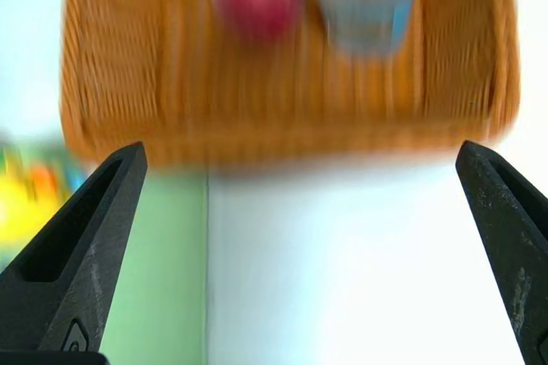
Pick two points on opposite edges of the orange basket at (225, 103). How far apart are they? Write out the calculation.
Physical size ≈ 28.5 cm
Opposite edges: (64, 52), (517, 52)
Size in the image = 517 - 64 = 453 px
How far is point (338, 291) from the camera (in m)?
0.33
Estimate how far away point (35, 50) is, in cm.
40.3
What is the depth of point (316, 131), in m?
0.25
